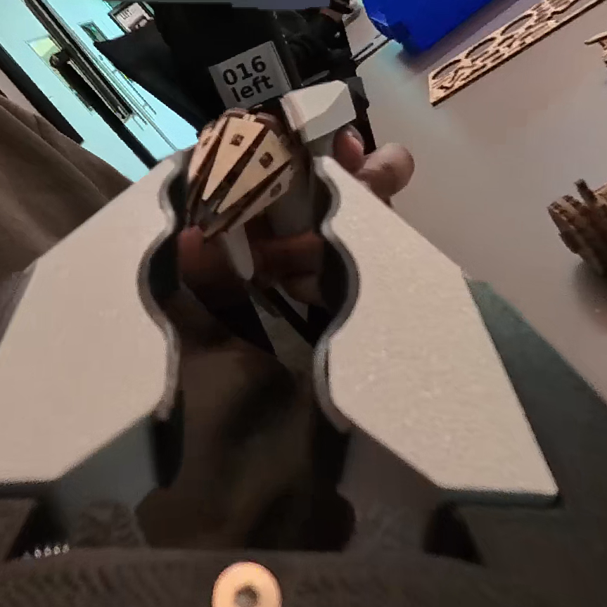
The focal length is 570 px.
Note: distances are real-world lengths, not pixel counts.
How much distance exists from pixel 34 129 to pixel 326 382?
0.360m

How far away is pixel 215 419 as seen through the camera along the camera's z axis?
308mm

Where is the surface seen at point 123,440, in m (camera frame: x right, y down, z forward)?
(-0.022, 0.016, 0.070)

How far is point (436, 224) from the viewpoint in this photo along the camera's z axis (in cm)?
36.1

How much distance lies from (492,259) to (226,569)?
0.879ft

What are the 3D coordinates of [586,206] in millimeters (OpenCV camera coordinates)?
(108, -40, 226)

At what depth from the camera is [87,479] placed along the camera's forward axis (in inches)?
2.63

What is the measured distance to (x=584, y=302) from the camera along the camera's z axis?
241 mm

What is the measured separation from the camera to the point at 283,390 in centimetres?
35.1

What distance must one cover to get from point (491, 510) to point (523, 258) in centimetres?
23.5

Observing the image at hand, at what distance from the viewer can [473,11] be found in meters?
0.646

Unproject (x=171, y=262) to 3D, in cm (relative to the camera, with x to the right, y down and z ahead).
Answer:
(-2.5, -0.9, 10.5)

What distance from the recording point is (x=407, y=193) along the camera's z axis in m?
0.416

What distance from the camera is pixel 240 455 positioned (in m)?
0.298

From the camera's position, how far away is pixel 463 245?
1.067ft
